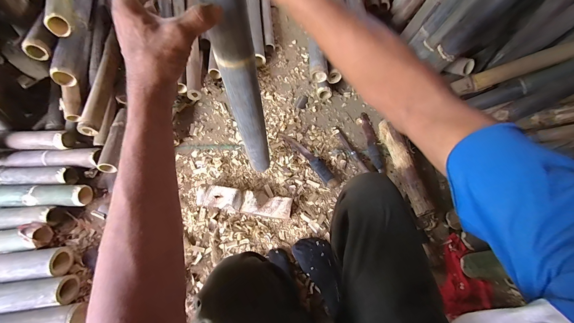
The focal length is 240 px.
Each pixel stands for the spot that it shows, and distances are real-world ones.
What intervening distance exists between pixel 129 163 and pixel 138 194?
0.03 meters

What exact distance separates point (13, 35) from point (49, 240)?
2.678 feet

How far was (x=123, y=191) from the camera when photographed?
0.729 feet

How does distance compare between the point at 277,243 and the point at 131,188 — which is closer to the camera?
the point at 131,188

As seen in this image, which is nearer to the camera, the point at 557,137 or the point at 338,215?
the point at 338,215

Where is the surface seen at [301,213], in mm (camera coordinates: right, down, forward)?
(47, 169, 779)

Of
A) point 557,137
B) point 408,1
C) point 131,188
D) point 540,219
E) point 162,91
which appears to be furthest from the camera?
point 408,1

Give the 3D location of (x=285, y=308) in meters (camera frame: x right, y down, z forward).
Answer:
(-0.002, 0.192, 0.315)

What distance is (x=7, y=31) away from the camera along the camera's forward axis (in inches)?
35.44

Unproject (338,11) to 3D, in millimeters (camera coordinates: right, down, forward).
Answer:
(59, -171, 274)

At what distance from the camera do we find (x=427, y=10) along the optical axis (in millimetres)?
889

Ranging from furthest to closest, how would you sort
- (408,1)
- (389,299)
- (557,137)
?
(408,1) → (557,137) → (389,299)

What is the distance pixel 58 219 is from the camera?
73.8cm

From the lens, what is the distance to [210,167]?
2.807ft

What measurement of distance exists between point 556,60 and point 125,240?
1208mm

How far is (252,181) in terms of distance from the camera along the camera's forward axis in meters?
0.84

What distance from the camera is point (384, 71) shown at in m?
0.28

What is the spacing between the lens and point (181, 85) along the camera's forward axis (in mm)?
899

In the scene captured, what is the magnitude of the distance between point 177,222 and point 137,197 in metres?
0.05

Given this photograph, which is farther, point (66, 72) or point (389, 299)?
point (66, 72)

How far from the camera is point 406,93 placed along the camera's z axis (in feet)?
0.91

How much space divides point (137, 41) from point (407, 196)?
2.619 feet

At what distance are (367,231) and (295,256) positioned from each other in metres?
0.40
